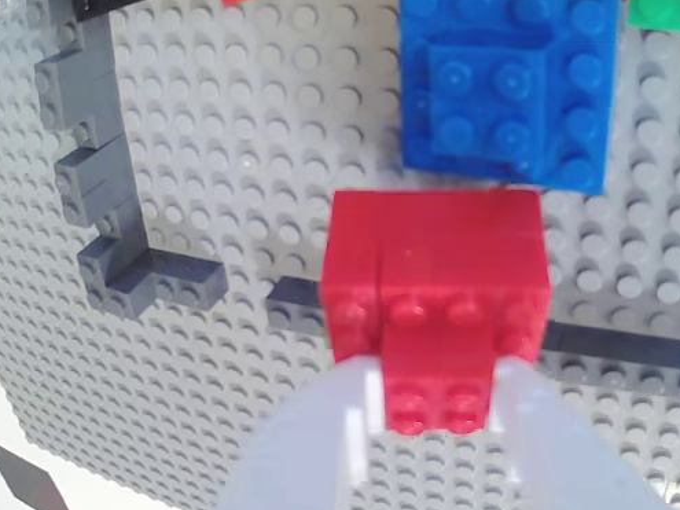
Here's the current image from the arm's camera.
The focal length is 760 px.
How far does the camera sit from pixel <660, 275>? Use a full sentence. In this image, the depth of pixel <660, 275> is roughly 13.4 cm.
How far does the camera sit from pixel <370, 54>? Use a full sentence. In this image, the depth of pixel <370, 54> is roughly 13.6 cm.
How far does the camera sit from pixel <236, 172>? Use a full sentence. In this image, the depth of pixel <236, 172> is roughly 16.5 cm.
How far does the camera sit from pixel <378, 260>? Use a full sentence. In this image, the depth of pixel <378, 260> is roughly 11.5 cm.
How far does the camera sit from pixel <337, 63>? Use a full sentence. In this image, the depth of pixel <337, 63> is roughly 13.9 cm.
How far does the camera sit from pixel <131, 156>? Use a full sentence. In this image, the depth of pixel <131, 156> is roughly 17.7 cm.
